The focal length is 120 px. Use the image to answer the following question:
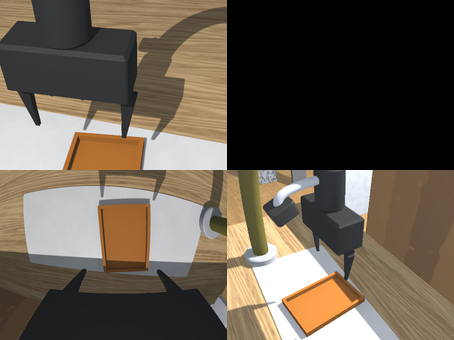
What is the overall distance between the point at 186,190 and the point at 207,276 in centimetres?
30.1

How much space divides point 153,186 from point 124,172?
0.238ft

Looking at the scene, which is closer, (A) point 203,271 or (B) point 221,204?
(B) point 221,204

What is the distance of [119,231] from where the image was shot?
10.46 inches

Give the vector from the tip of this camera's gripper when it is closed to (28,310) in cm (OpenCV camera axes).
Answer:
(-57.1, 34.6, 39.5)

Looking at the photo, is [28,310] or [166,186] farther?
[28,310]

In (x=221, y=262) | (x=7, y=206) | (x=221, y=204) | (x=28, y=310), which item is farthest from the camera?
(x=28, y=310)

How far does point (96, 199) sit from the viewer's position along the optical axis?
24.1 centimetres

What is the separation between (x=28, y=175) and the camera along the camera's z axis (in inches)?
8.27

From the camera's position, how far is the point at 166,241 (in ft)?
0.89

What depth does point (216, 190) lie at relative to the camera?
0.667 ft

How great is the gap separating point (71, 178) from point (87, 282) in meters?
0.29

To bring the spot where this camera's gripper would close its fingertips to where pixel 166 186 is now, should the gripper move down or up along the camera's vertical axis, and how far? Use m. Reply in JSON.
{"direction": "up", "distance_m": 0.185}

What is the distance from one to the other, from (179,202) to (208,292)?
0.38 meters

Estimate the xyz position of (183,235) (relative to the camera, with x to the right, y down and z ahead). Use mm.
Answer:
(184, -50, 263)

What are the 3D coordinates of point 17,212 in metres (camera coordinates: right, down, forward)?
(-0.293, -0.130, 0.254)

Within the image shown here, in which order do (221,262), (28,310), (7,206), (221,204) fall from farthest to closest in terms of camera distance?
(28,310)
(221,262)
(7,206)
(221,204)

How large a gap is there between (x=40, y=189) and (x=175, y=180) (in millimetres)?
342

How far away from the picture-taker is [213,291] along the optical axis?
0.34 metres

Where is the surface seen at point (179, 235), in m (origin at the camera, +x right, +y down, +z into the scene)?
(0.171, -0.051, 0.263)

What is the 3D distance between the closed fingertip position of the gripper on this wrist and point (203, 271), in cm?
32.2

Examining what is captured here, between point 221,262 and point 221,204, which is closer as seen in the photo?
point 221,204

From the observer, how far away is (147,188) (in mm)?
227

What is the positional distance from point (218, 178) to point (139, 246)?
1.077ft

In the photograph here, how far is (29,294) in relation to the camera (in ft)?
1.26

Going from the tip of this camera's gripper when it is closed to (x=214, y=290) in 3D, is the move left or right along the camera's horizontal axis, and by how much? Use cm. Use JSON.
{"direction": "right", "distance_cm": 41.1}

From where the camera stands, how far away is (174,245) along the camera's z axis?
0.28 metres
